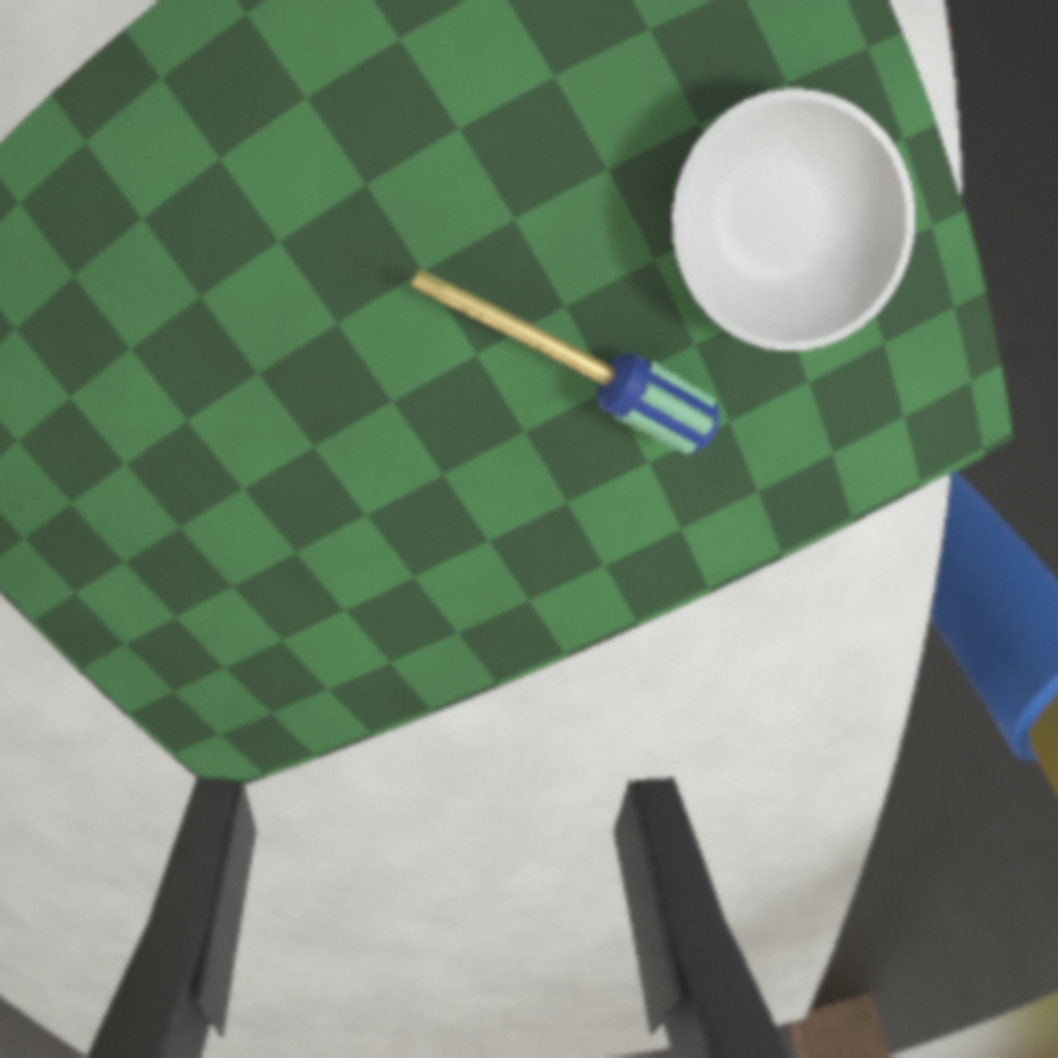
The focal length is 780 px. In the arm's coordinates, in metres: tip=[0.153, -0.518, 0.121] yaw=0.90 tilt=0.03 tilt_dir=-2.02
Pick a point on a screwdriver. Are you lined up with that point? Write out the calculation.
Screwdriver: pixel (615, 386)
Spot straight below the gripper: (446, 389)
Error right in the image ≈ 0.057 m
Error up in the image ≈ 0.012 m
Image right, in the arm's axes = (cos(yaw), sin(yaw)) = (cos(0.90), sin(0.90)) = (0.622, 0.783)
Image up, in the arm's axes = (-sin(yaw), cos(yaw)) = (-0.783, 0.622)
Move = error right × image right + error up × image up = 0.057 × (0.622, 0.783) + 0.012 × (-0.783, 0.622) = (0.026, 0.052) m
Goal = tip + move = (0.153, -0.518) + (0.026, 0.052) = (0.179, -0.466) m
Distance to move = √(0.026² + 0.052²) = 0.058 m
Lined up (within 0.02 m)? 0.058 ≥ 0.02, so no
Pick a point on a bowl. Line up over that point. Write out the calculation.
Bowl: pixel (794, 218)
Spot straight below the gripper: (446, 389)
Error right in the image ≈ 0.119 m
Error up in the image ≈ 0.073 m
Image right, in the arm's axes = (cos(yaw), sin(yaw)) = (cos(0.90), sin(0.90)) = (0.622, 0.783)
Image up, in the arm's axes = (-sin(yaw), cos(yaw)) = (-0.783, 0.622)
Move = error right × image right + error up × image up = 0.119 × (0.622, 0.783) + 0.073 × (-0.783, 0.622) = (0.017, 0.139) m
Goal = tip + move = (0.153, -0.518) + (0.017, 0.139) = (0.170, -0.379) m
Distance to move = √(0.017² + 0.139²) = 0.140 m
Lined up to begin with (within 0.02 m)? 0.140 ≥ 0.02, so no
